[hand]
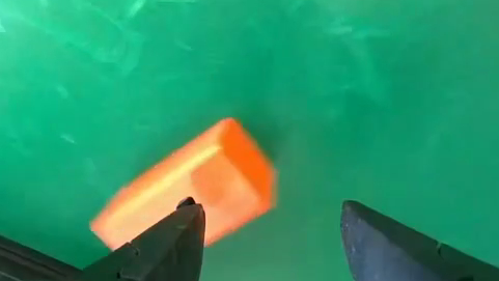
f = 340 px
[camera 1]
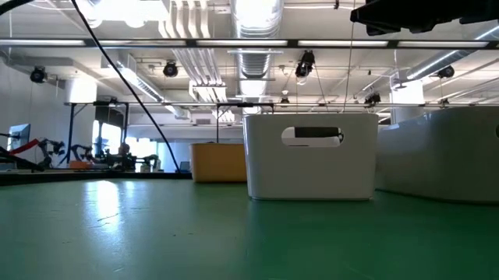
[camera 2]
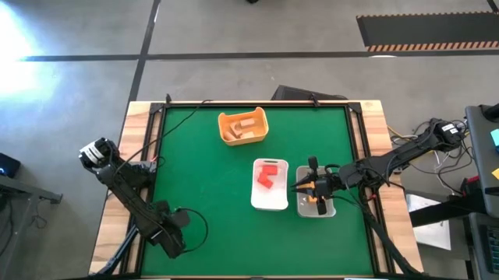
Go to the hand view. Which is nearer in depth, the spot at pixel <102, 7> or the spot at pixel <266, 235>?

the spot at pixel <102, 7>

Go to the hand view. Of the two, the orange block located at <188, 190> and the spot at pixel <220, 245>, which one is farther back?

the spot at pixel <220, 245>

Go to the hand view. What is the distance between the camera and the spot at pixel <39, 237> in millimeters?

192 mm

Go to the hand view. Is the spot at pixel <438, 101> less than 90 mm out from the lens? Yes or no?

no

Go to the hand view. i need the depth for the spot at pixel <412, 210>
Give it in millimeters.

198 mm

